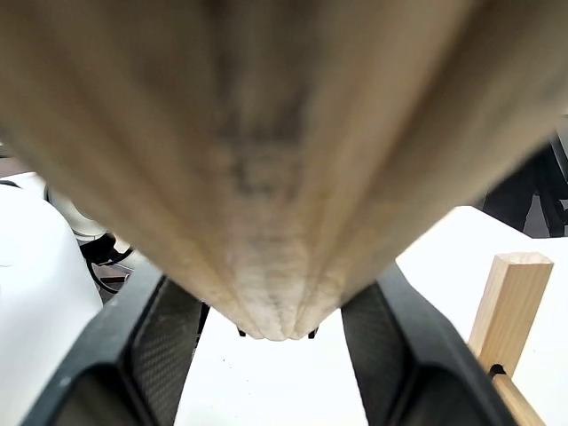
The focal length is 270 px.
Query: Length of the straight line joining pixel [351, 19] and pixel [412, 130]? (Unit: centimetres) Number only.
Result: 1.7
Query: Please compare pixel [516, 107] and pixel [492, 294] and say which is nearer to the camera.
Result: pixel [516, 107]
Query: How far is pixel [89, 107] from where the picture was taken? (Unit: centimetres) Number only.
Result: 4.0
